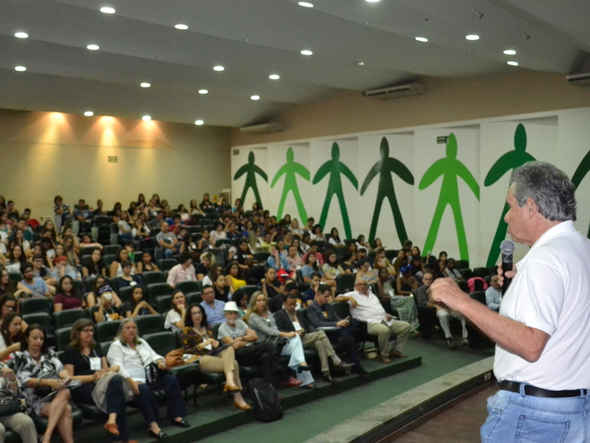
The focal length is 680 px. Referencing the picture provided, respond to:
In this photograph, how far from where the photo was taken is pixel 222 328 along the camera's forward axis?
6440 mm

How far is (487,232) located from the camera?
1348 centimetres

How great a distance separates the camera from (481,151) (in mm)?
13534

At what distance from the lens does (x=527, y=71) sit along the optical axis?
503 inches

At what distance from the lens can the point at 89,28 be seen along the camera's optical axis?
31.3 feet

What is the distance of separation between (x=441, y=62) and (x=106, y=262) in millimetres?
6599

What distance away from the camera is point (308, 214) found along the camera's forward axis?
17461 millimetres

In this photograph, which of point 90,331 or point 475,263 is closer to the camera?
point 90,331

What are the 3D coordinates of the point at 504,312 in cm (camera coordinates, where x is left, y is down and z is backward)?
(-59, 26, -191)

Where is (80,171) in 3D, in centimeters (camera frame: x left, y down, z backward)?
(536, -125, -1693)

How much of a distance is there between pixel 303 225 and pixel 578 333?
1573cm

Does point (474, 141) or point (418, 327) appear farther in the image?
point (474, 141)

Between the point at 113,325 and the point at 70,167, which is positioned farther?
the point at 70,167

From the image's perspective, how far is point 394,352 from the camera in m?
8.14

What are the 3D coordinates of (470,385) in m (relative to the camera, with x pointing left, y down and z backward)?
(-1.39, 1.30, -5.39)

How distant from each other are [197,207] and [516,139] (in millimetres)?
8365

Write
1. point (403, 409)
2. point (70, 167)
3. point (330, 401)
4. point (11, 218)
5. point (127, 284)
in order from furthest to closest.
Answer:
point (70, 167) → point (11, 218) → point (127, 284) → point (330, 401) → point (403, 409)

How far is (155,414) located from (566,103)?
9.77 meters

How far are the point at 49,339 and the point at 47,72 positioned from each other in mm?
7229

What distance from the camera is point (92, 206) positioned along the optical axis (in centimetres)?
1721

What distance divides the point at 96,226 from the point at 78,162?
3.19 metres

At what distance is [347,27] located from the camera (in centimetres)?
970

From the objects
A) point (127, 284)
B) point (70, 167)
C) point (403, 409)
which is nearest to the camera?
point (403, 409)
